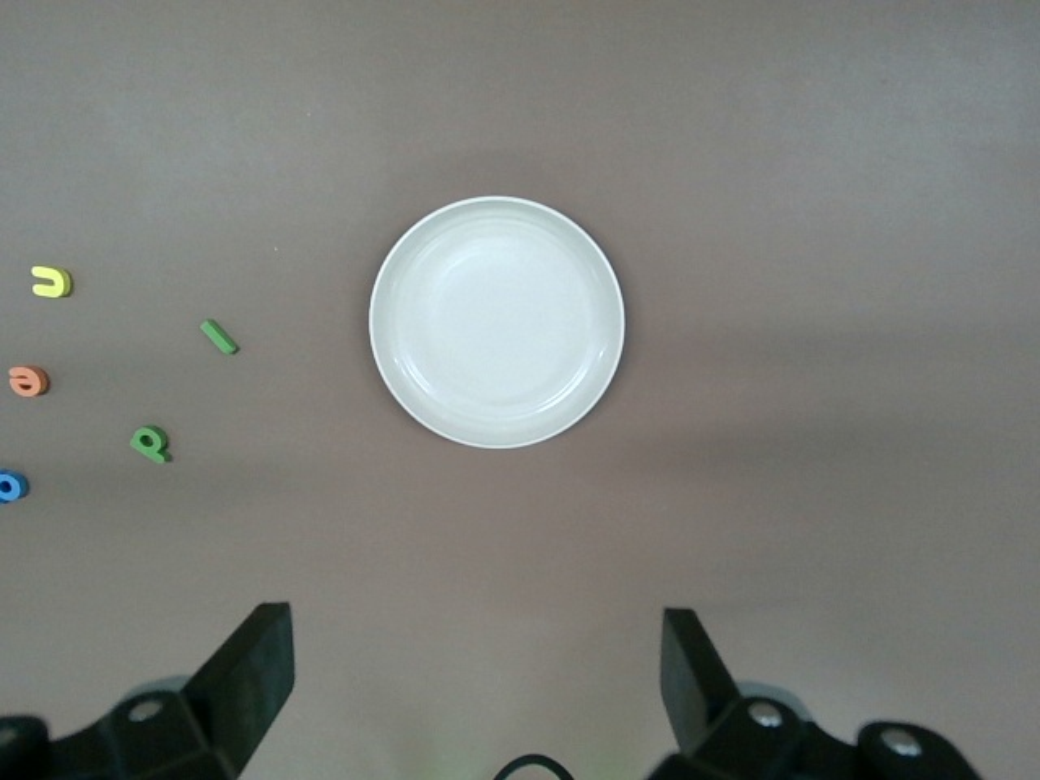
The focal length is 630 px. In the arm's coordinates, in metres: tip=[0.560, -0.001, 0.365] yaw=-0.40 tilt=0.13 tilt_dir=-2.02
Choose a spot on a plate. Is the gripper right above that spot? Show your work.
Plate: pixel (496, 316)
Spot straight below the gripper: (509, 357)
Error right in the image ≈ -0.010 m
Error up in the image ≈ 0.034 m
Image right, in the arm's axes = (cos(yaw), sin(yaw)) = (cos(-0.40), sin(-0.40)) = (0.921, -0.389)
Image up, in the arm's axes = (-sin(yaw), cos(yaw)) = (0.389, 0.921)
Move = error right × image right + error up × image up = -0.010 × (0.921, -0.389) + 0.034 × (0.389, 0.921) = (0.004, 0.035) m
Goal = tip + move = (0.560, -0.001) + (0.004, 0.035) = (0.564, 0.034) m
Length of the move = √(0.004² + 0.035²) = 0.035 m
Lined up (within 0.02 m)? 0.035 ≥ 0.02, so no
